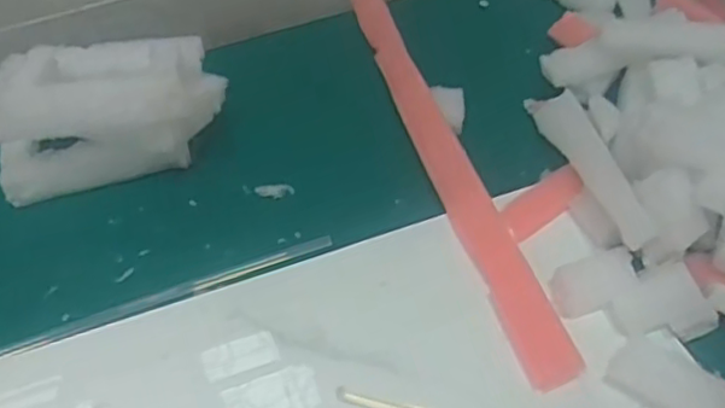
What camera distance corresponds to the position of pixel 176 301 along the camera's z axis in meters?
0.491

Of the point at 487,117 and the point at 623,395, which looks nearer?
the point at 623,395

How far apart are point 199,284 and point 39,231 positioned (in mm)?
136

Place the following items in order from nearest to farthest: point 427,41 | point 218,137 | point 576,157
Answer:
point 576,157
point 218,137
point 427,41

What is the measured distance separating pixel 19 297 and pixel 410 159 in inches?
11.53

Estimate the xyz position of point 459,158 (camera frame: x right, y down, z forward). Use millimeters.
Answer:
(69, -32, 536)

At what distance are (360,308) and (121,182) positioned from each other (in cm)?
22.0

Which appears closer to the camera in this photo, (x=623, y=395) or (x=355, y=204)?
(x=623, y=395)

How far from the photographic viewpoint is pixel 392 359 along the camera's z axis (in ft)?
1.472

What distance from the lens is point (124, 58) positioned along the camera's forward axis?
1.772 feet

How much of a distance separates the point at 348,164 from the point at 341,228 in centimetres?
6.1

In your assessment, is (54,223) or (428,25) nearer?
(54,223)

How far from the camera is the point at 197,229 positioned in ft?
1.762

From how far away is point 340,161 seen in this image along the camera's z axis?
0.570 meters

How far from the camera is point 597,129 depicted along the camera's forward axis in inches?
21.16

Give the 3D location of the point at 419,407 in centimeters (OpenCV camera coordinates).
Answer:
(3.2, 11.6, 42.9)

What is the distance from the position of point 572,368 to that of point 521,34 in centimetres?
34.2

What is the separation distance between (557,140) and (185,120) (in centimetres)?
27.0

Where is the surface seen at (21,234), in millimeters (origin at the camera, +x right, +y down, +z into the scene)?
(-249, 22, 536)

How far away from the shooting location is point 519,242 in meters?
0.501

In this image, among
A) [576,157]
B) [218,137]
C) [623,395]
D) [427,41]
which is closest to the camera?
[623,395]

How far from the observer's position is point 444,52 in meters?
0.683

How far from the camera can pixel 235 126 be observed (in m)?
0.602
